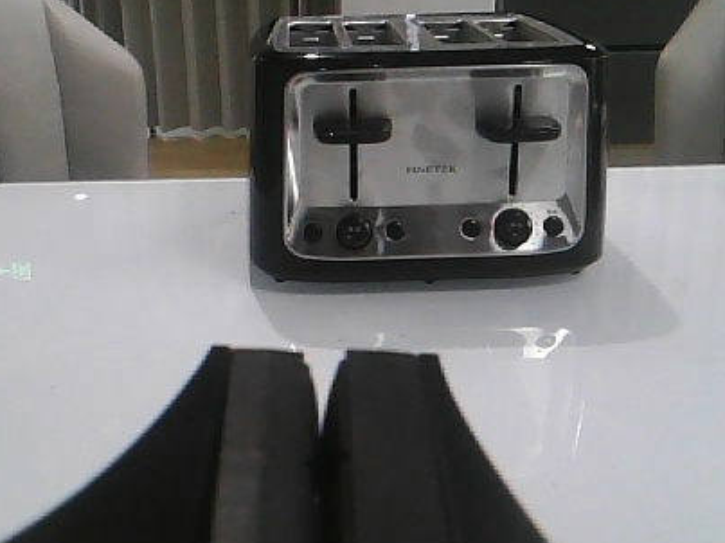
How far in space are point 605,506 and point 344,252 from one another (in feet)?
0.904

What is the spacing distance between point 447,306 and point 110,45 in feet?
3.841

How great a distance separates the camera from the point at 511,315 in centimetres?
61.8

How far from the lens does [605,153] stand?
2.097 ft

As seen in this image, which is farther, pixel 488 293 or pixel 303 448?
pixel 488 293

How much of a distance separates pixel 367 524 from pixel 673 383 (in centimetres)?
48.7

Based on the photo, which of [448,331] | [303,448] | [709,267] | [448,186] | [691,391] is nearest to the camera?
[303,448]

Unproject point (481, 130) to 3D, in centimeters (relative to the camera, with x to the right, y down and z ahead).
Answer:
(8.3, -9.9, 61.6)

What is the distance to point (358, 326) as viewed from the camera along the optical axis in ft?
1.966

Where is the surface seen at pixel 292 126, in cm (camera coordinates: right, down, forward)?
(-4.9, -10.1, 60.9)

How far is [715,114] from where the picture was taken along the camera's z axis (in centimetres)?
170.6

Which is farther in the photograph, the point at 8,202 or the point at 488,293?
the point at 8,202

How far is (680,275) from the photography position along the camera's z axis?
68.1cm

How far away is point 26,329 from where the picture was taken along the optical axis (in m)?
0.594

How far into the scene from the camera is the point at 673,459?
1.512 feet

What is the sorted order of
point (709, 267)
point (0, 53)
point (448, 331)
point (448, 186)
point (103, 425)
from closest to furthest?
point (103, 425) < point (448, 331) < point (448, 186) < point (709, 267) < point (0, 53)

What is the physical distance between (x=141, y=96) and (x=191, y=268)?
1.015 metres

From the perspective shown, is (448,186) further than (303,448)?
Yes

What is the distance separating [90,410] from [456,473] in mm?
442

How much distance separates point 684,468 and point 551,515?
82 mm

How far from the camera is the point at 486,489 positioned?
0.294 feet

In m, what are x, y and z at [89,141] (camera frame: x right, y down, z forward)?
(-0.509, -0.242, 1.612)

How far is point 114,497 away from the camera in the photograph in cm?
8.1
